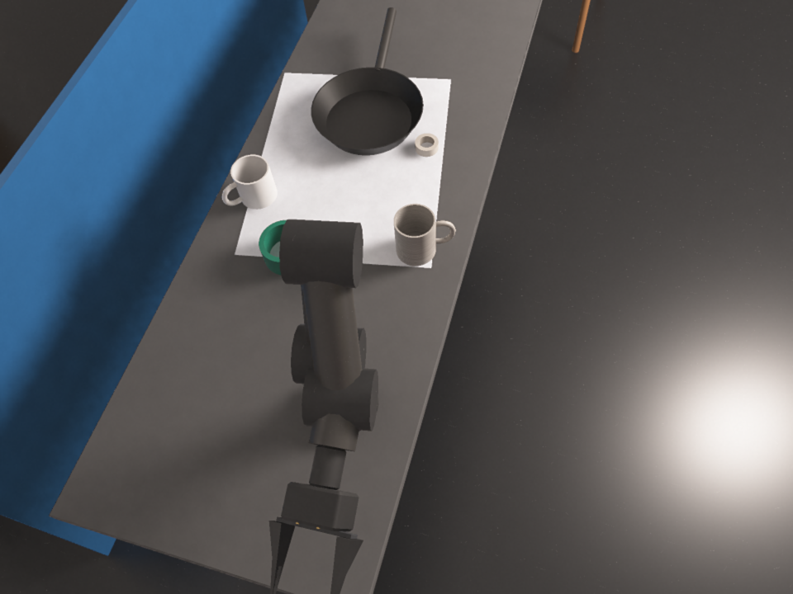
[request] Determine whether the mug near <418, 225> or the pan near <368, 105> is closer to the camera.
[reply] the mug
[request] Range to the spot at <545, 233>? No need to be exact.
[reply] about 2.3 meters
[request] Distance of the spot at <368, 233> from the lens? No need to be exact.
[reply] about 1.3 meters
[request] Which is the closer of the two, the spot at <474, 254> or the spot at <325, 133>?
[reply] the spot at <325, 133>
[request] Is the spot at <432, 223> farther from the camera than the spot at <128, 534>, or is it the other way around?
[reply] the spot at <432, 223>
